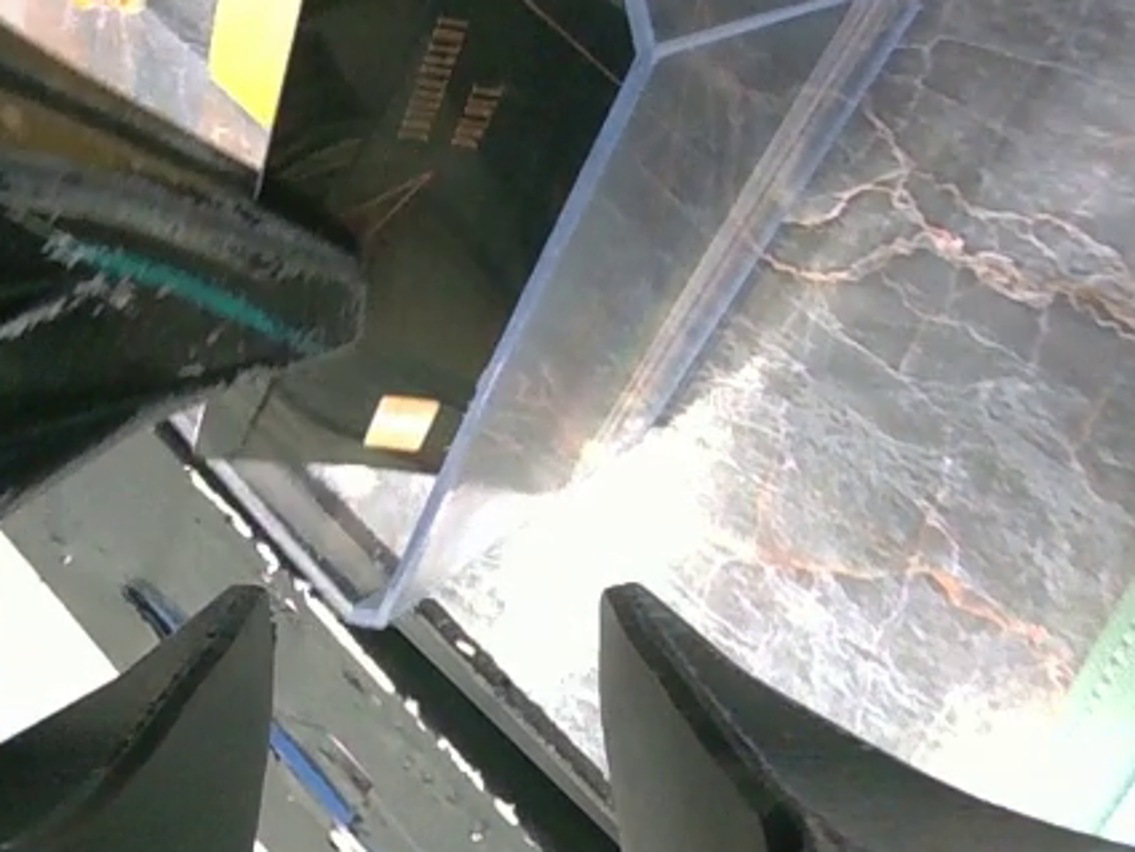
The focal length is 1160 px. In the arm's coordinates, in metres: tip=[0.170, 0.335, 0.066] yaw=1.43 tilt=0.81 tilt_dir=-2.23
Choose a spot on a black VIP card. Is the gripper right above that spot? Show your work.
Black VIP card: pixel (463, 36)
Where the gripper would land: (685, 447)
Offset right in the image ≈ 0.000 m
Offset up in the image ≈ 0.069 m
Image right, in the arm's axes = (cos(yaw), sin(yaw)) = (cos(1.43), sin(1.43)) = (0.140, 0.990)
Image up, in the arm's axes = (-sin(yaw), cos(yaw)) = (-0.990, 0.140)
Move = offset right · image right + offset up · image up = 0.000 · (0.140, 0.990) + 0.069 · (-0.990, 0.140) = (-0.068, 0.010) m
Target = tip + move = (0.170, 0.335) + (-0.068, 0.010) = (0.102, 0.345) m
Length of the move = √((-0.068)² + 0.010²) = 0.069 m
Lined up (within 0.02 m)? 0.069 ≥ 0.02, so no
